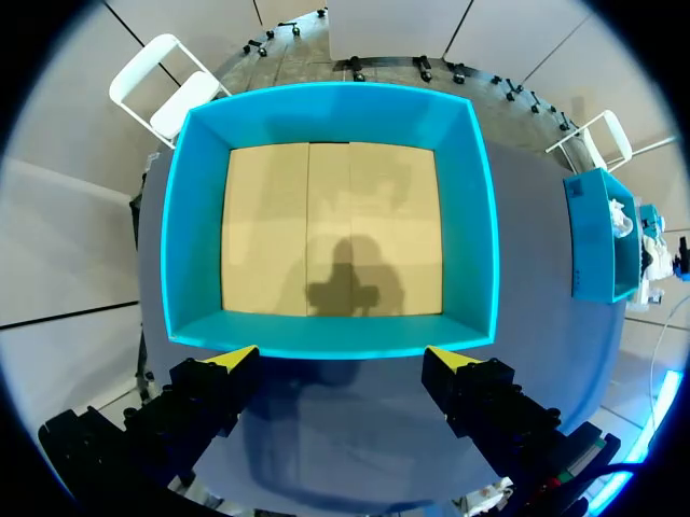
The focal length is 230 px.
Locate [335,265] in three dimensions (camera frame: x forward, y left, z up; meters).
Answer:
(0.337, 0.011, -0.003)

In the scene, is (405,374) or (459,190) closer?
(459,190)

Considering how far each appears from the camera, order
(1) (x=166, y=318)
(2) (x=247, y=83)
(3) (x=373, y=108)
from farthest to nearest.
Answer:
(2) (x=247, y=83), (3) (x=373, y=108), (1) (x=166, y=318)

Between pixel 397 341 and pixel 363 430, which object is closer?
pixel 397 341

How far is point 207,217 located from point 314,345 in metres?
0.241

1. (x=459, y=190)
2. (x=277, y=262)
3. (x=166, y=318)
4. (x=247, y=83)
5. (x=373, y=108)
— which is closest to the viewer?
(x=166, y=318)

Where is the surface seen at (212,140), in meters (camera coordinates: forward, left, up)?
(0.272, 0.201, 0.190)

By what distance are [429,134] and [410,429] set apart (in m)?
0.521

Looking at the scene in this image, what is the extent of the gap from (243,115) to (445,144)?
0.983 feet

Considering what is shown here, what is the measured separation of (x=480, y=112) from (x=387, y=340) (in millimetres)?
1701

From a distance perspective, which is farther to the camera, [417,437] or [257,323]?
[417,437]

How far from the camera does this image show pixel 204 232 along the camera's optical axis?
28.5cm

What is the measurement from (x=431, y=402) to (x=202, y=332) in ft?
1.285

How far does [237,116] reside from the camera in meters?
0.245

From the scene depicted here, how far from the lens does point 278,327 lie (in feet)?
0.887

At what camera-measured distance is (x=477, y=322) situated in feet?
0.760

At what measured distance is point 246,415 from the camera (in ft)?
1.111

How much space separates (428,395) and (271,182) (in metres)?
0.457

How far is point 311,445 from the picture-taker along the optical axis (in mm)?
339

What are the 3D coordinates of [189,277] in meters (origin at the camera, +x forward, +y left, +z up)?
(0.248, 0.201, -0.018)

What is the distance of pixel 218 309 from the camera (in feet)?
1.060

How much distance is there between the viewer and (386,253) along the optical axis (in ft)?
1.107

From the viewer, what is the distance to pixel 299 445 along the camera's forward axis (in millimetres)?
339
